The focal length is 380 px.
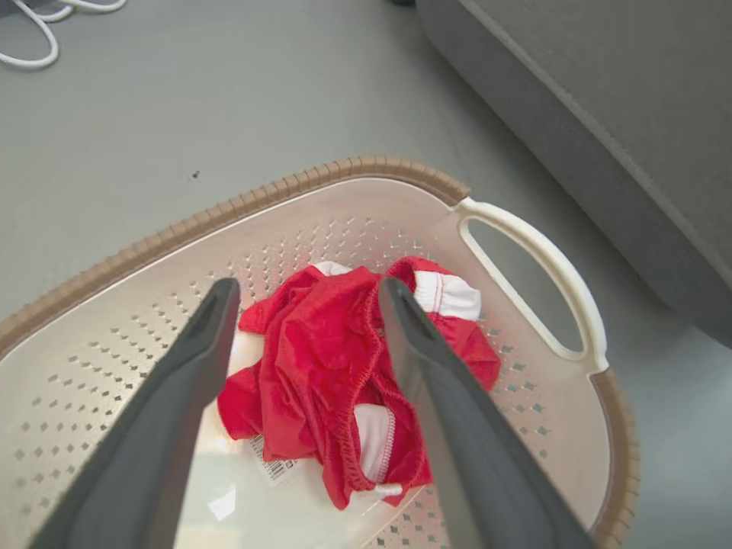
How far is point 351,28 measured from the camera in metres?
0.469

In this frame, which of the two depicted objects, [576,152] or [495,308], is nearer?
[495,308]

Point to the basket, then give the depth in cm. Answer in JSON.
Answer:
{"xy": [64, 412], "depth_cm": 19.8}

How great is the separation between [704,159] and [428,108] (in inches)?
10.56

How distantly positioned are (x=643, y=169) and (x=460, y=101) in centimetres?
22.7

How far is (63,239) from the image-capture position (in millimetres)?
304

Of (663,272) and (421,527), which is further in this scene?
(663,272)

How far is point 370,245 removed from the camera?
28.3cm

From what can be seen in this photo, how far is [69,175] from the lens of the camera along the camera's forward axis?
324 mm

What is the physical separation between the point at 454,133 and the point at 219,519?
442 millimetres

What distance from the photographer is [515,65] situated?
0.351m

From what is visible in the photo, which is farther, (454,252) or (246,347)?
(246,347)

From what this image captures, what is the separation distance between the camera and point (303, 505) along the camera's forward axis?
0.888 ft

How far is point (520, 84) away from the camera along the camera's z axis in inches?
14.19

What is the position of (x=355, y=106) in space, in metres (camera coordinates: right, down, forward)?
(-0.012, -0.196, 0.428)

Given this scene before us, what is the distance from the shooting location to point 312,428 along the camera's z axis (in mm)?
247

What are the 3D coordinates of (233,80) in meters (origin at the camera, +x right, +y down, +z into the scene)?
(-0.150, -0.222, 0.403)

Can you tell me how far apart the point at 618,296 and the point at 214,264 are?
0.401 metres
